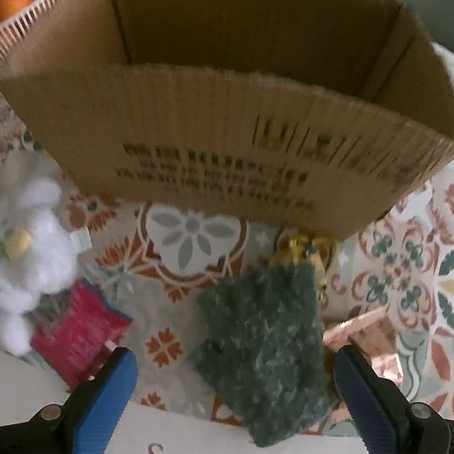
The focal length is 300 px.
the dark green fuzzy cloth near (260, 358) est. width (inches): 3.6
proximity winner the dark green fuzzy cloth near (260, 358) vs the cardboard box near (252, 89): cardboard box
